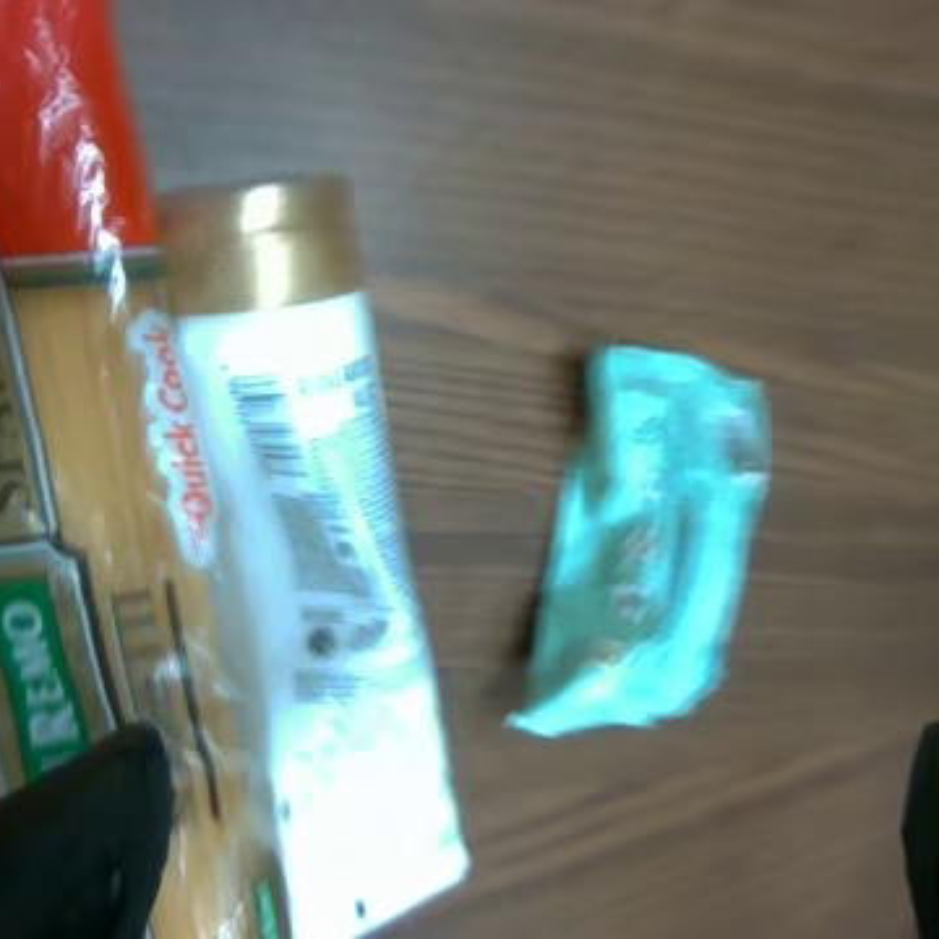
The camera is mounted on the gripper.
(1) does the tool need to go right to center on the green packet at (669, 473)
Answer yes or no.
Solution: yes
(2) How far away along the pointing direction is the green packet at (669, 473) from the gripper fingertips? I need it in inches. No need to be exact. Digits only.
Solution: 7
